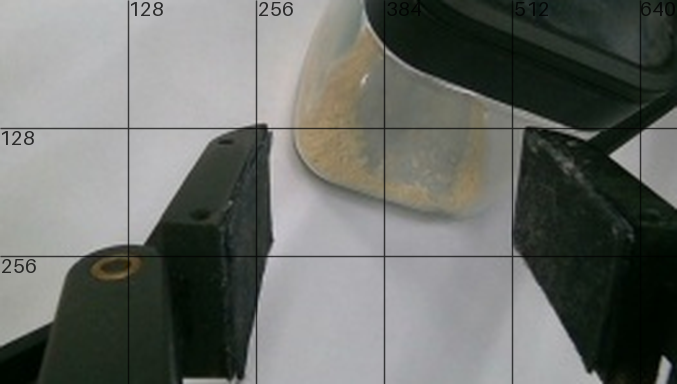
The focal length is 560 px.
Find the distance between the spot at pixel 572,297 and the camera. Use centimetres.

8.8 centimeters

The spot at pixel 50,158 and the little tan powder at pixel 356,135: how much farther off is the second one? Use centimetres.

3.1 centimeters

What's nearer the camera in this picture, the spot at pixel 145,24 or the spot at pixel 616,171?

the spot at pixel 616,171

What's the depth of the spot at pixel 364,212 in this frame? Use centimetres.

18.4 centimeters

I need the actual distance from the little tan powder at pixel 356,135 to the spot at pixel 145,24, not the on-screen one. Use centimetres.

8.0 centimeters

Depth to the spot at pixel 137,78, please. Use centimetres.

17.6 centimeters

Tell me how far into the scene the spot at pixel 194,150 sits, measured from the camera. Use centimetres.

17.2 centimeters

